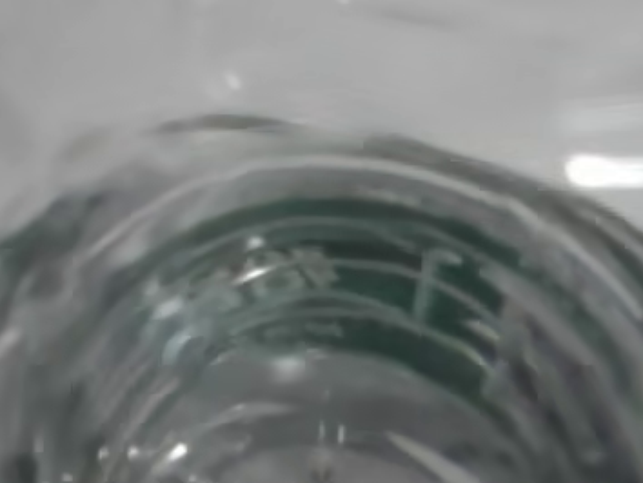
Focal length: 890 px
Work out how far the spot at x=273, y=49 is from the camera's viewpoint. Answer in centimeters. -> 27.5cm
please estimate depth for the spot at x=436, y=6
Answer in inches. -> 11.8in
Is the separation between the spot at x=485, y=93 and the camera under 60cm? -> Yes
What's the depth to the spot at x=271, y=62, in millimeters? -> 271mm
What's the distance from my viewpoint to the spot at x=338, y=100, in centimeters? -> 25.9cm
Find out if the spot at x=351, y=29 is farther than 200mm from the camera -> Yes
